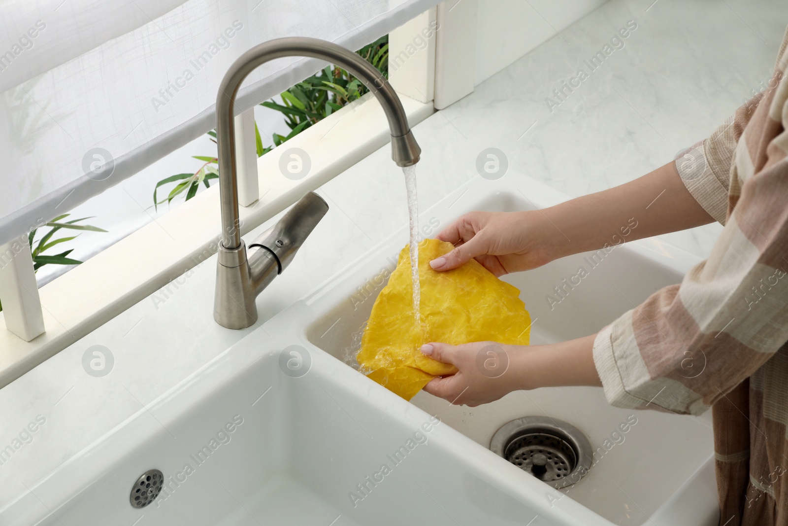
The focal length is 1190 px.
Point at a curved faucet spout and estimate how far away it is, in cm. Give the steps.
Pixel: (308, 210)
Endpoints: (220, 323), (337, 47)
Apparent size = sqrt((337 - 220)**2 + (323 - 47)**2) = 300 px
Physical size ~ 31.1 cm
Distance from the camera = focal length * physical size / apparent size = 1190 * 31.1 / 300 = 123.4 cm
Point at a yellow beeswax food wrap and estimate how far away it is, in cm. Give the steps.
Pixel: (441, 319)
Endpoints: (356, 357), (508, 283)
Apparent size = sqrt((508 - 356)**2 + (357 - 283)**2) = 169 px
Physical size ~ 18.5 cm
Distance from the camera = focal length * physical size / apparent size = 1190 * 18.5 / 169 = 130.3 cm
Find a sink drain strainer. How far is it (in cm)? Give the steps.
Pixel: (544, 449)
Endpoints: (495, 434), (590, 464)
Apparent size = sqrt((590 - 495)**2 + (464 - 434)**2) = 100 px
Physical size ~ 11.7 cm
Distance from the camera = focal length * physical size / apparent size = 1190 * 11.7 / 100 = 139.2 cm
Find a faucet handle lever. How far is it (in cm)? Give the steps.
Pixel: (292, 228)
Endpoints: (271, 252), (321, 197)
Apparent size = sqrt((321 - 271)**2 + (252 - 197)**2) = 74 px
Physical size ~ 8.1 cm
Distance from the camera = focal length * physical size / apparent size = 1190 * 8.1 / 74 = 130.3 cm
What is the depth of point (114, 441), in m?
1.16
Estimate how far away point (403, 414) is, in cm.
119.5
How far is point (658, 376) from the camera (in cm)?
103.3
